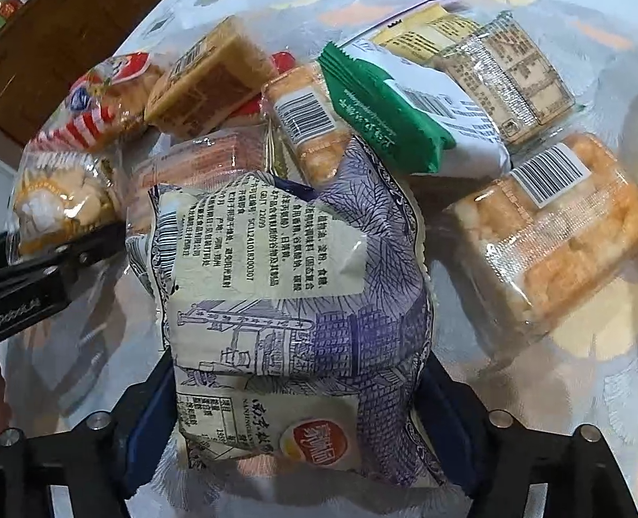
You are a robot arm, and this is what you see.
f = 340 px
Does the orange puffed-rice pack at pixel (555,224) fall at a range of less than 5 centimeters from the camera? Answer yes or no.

no

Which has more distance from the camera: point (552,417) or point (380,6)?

Point (380,6).

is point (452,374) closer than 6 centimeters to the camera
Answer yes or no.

no

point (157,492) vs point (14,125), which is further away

Point (14,125), I'd say.

